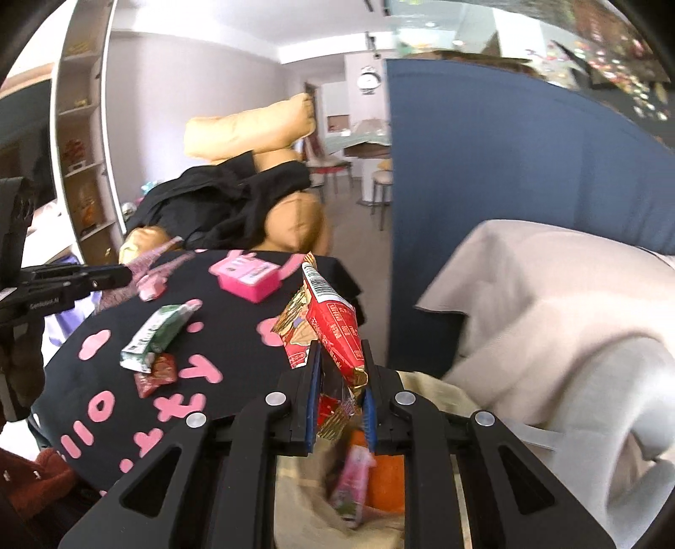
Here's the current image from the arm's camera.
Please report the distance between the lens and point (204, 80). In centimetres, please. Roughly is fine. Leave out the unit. 201
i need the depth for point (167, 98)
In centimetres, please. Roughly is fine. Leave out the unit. 166
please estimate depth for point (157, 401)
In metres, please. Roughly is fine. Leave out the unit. 0.27
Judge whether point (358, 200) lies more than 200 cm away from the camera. Yes.
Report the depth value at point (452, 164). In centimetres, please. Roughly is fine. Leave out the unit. 36
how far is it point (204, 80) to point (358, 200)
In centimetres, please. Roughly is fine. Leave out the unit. 244
